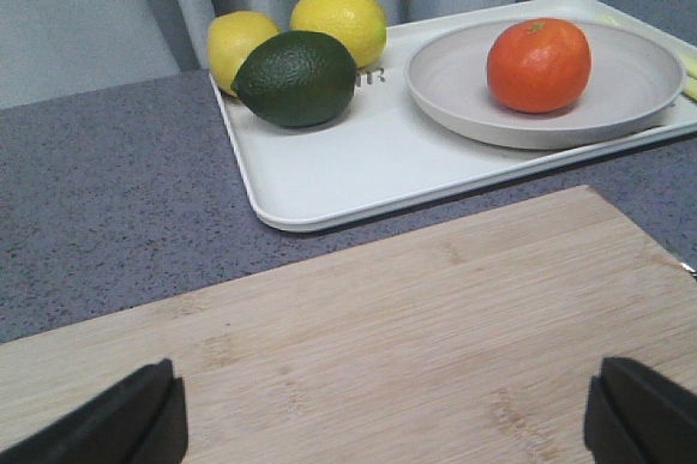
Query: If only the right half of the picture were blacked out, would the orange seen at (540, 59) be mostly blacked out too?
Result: Yes
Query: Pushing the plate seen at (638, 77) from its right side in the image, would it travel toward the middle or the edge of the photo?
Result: The middle
